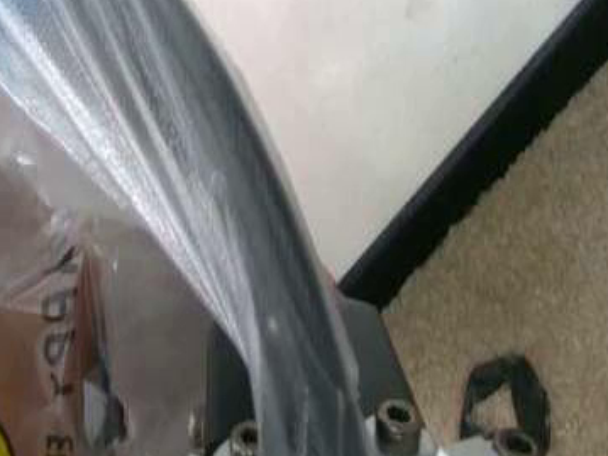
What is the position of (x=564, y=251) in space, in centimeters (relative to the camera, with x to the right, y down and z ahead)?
(19.2, 1.5, 44.5)

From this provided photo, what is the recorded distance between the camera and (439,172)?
486 mm

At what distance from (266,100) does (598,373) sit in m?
0.26

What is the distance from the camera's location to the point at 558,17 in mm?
478

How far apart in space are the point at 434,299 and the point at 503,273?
0.06 metres

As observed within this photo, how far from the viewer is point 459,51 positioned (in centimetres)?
45.4

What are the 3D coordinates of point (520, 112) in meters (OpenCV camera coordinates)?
(0.174, -0.069, 0.488)

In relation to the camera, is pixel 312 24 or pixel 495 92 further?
pixel 495 92

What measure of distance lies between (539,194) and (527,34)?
0.309 ft

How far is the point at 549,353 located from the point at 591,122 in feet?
0.51

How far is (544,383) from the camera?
1.331 ft

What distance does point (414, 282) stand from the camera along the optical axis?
0.51 meters

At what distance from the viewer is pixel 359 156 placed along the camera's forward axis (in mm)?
454

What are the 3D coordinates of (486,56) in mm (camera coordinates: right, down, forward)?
(140, -99, 465)

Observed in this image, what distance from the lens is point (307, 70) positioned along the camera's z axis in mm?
412

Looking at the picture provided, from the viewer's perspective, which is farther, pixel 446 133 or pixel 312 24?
pixel 446 133

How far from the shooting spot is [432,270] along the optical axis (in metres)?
0.50

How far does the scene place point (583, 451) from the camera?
0.37 meters

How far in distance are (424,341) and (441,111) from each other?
0.14 meters

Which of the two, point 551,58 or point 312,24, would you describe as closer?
point 312,24

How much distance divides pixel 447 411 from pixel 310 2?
249 mm
